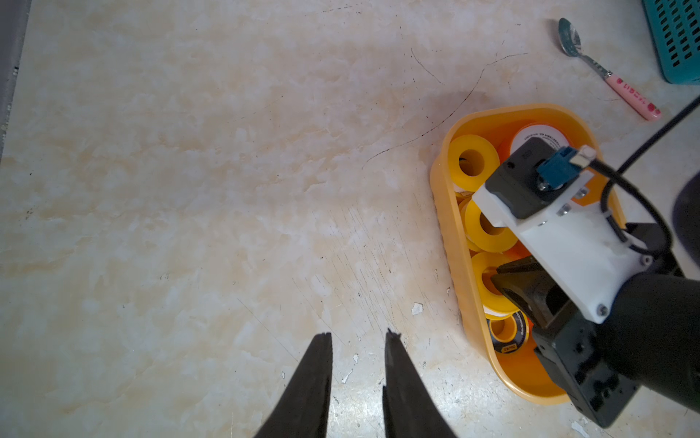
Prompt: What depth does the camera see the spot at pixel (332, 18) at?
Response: About 32.0 cm from the camera.

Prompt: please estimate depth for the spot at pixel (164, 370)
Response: The camera is 23.7 cm from the spot at pixel (164, 370).

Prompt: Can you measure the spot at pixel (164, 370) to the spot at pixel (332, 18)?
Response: Around 42.0 cm.

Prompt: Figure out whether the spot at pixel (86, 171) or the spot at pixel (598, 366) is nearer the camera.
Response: The spot at pixel (598, 366) sits closer.

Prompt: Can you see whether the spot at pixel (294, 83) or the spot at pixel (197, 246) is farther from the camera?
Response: The spot at pixel (294, 83) sits farther back.

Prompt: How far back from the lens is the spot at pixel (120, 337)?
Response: It's about 23.9 cm away.

